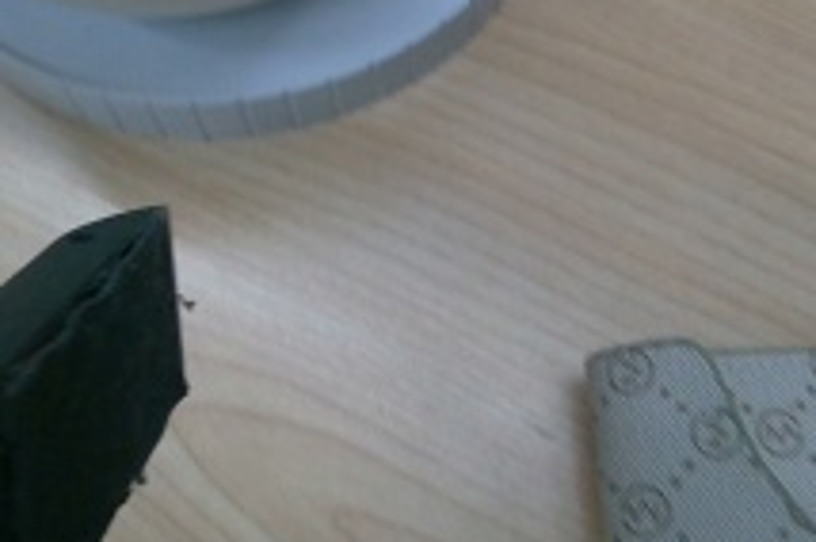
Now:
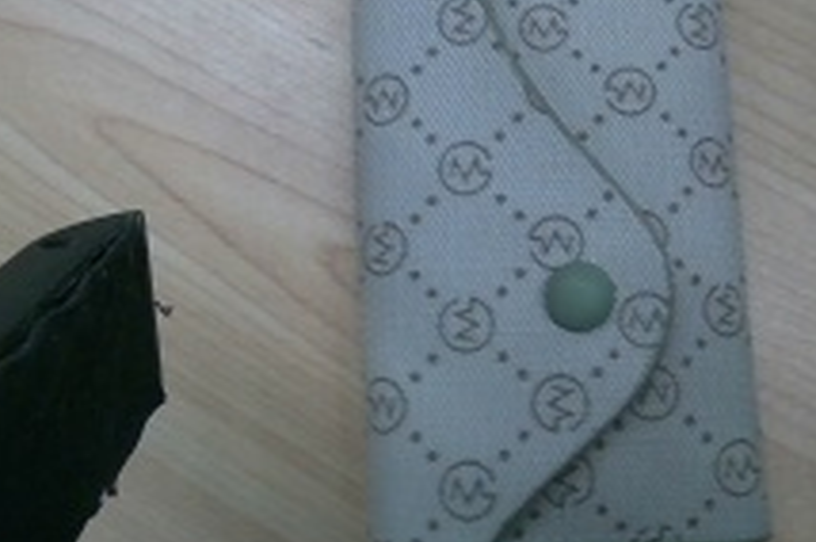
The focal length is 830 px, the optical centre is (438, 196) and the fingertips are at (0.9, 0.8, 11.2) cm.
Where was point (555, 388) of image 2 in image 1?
out of view
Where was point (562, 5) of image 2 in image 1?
[792, 409]
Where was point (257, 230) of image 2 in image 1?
out of view
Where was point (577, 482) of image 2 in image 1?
out of view
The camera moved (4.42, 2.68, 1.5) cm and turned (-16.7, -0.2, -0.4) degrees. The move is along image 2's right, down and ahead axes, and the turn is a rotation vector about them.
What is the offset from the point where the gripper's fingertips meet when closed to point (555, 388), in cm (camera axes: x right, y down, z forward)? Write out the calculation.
Match in image 1: out of view, so can't triangulate
Depth: about 12.3 cm
Right of the camera = (x - centre x) * depth / focal length = (555 - 438) * 12.3 / 830 = 1.7 cm
Down from the camera = (y - centre y) * depth / focal length = (388 - 196) * 12.3 / 830 = 2.8 cm
From the fingertips = (right, down, depth) - fingertips = (1.7, 2.8, 12.3) - (0.9, 0.8, 11.2) = (0.8, 2.0, 1.1) cm
Between the fingers? no
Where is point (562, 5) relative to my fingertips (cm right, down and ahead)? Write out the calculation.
Match in image 1: (792, 409)
Lens distortion: small
Corrected for the turn = (792, 409) rotated by (16.7, 0.2, 0.4) degrees = (784, 165)
Shift in x = 784 - 562 = 222 px
Pixels from centre = 784 - 438 = 346 px
Depth = (focal length * move right - pixels from centre * move ahead) / shift = (830 * 4.42 - 346 * 1.5) / 222 = (3668.6 - 519) / 222 = 3149.6 / 222 = 14.2 cm
Right of the camera = (x - centre x) * depth / focal length = (562 - 438) * 14.2 / 830 = 2.1 cm
Down from the camera = (y - centre y) * depth / focal length = (5 - 196) * 14.2 / 830 = -3.3 cm
From the fingertips = (right, down, depth) - fingertips = (2.1, -3.3, 14.2) - (0.9, 0.8, 11.2) = (1.2, -4.1, 3.0) cm
Between the fingers? no
